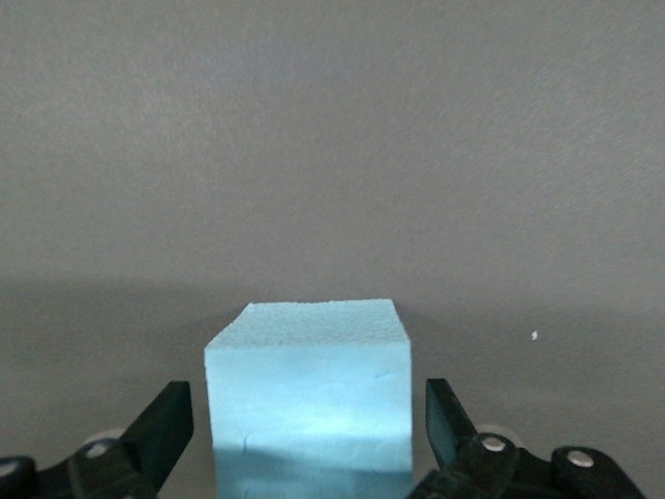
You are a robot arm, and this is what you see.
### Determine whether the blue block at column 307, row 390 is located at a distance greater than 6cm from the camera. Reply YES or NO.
YES.

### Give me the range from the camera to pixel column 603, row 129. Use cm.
15.7cm.

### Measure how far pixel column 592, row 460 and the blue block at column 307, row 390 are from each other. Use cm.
7.2cm.

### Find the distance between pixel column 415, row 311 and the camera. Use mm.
166mm.

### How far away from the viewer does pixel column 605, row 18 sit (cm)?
15.3cm.

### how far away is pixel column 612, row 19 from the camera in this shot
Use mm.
153mm.

